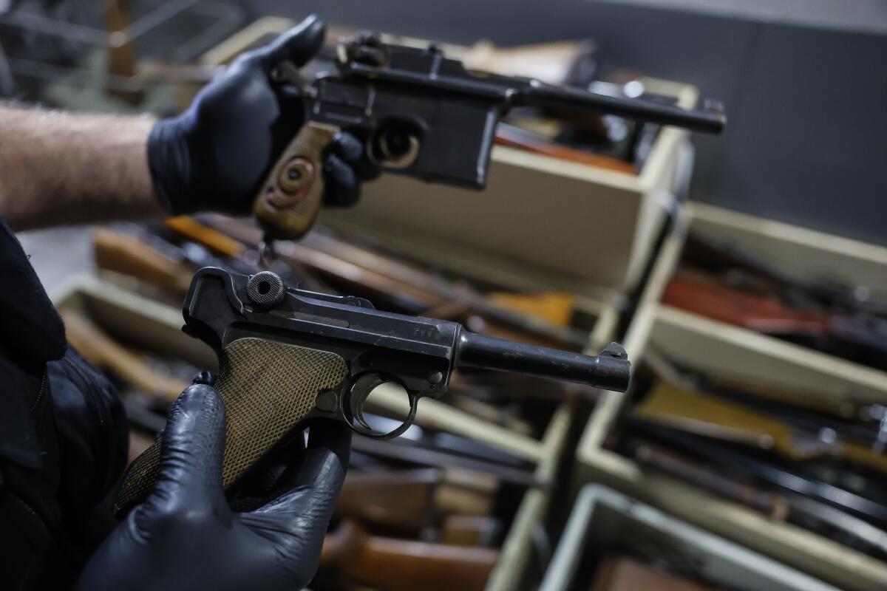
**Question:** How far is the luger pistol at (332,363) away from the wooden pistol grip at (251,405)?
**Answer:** 39 mm

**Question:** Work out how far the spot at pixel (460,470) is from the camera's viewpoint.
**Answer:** 593 mm

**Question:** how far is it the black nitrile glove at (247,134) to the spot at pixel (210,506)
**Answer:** 279 mm

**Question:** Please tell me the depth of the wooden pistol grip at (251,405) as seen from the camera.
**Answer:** 366 mm

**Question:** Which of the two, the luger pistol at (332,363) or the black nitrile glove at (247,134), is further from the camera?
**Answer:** the black nitrile glove

